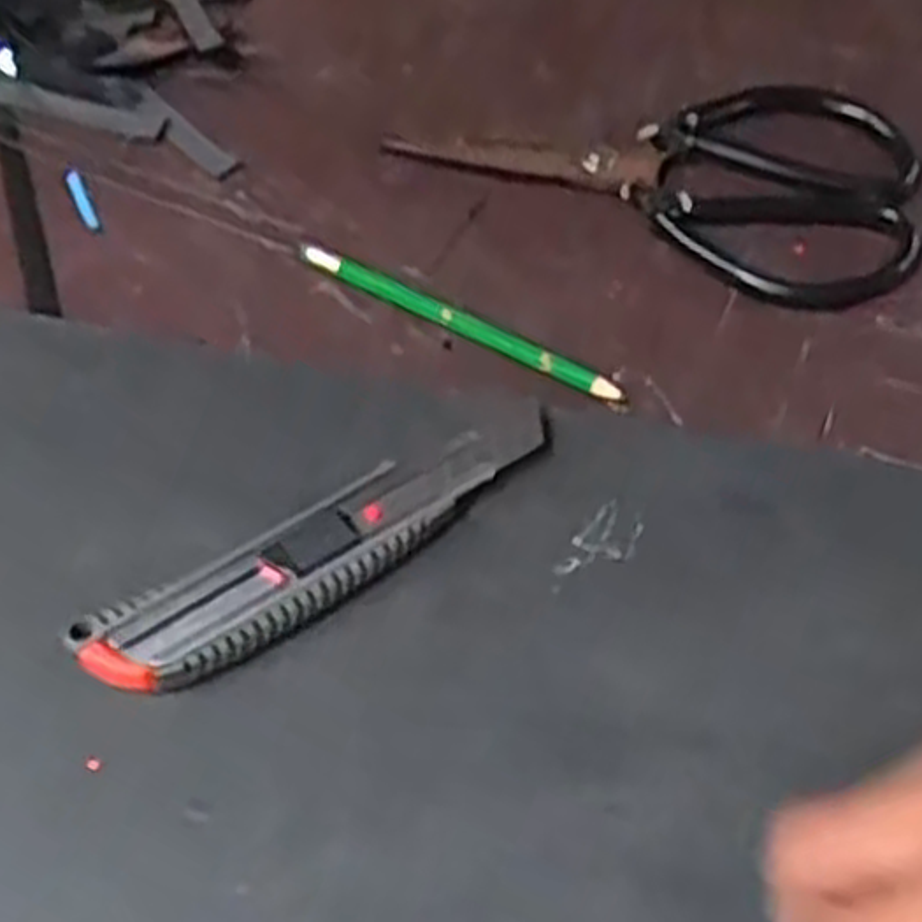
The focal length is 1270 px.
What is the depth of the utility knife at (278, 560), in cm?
42.1
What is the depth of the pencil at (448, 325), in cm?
47.8
